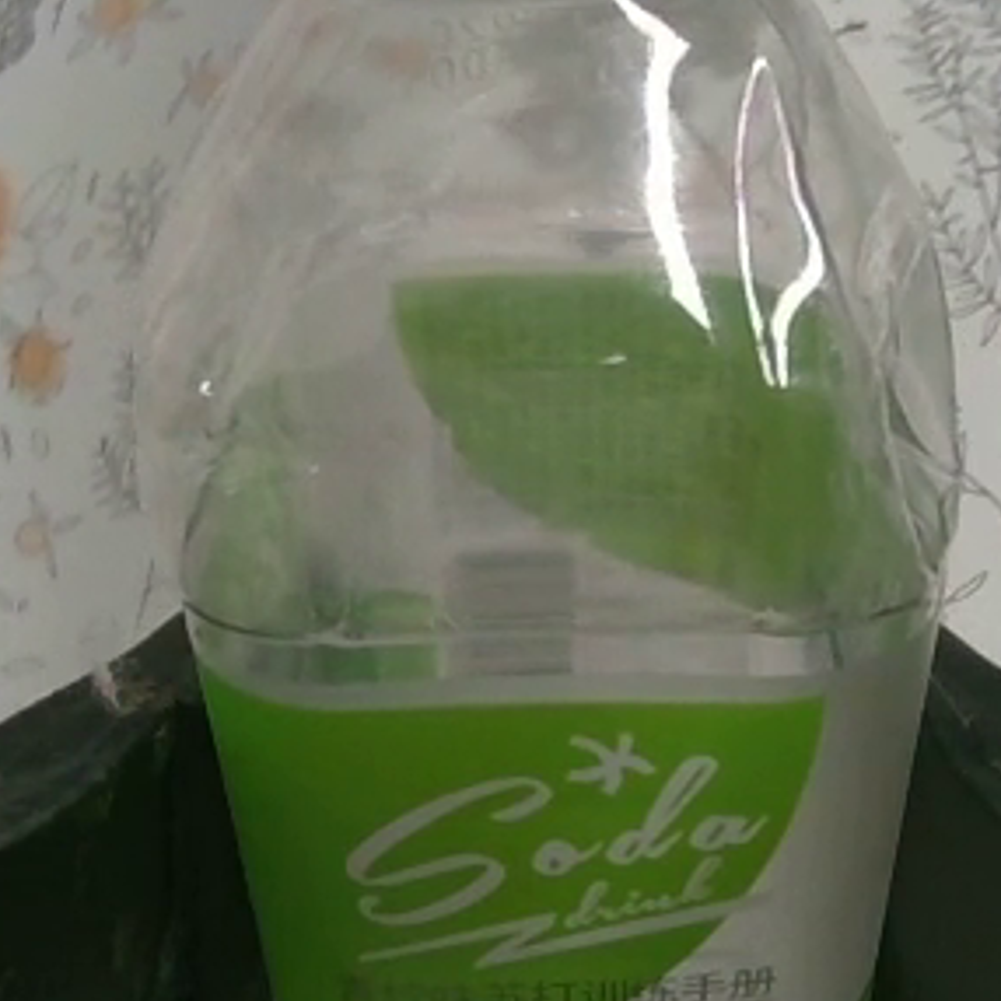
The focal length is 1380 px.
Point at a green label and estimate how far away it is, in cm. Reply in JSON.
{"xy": [456, 866], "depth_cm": 9.1}
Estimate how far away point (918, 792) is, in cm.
9.7
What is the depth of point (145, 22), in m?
0.392
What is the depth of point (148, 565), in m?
0.365
